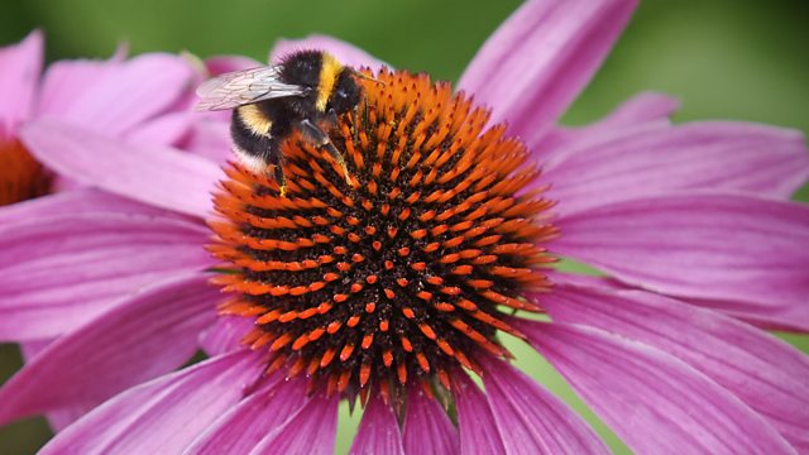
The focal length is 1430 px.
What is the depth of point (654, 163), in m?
0.154
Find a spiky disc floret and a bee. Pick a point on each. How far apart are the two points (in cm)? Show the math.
Spiky disc floret: at (386, 243), depth ≈ 13.8 cm
Bee: at (283, 106), depth ≈ 14.0 cm
Difference across the image ≈ 1.7 cm
Depth difference = 14.0 − 13.8 = 0.2 cm
Distance = √(difference across the image² + depth difference²) = √(1.7² + 0.2²) = 1.7 cm
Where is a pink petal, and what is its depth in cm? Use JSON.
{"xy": [127, 166], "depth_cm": 15.7}
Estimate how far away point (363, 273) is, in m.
0.137
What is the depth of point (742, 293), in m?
0.144
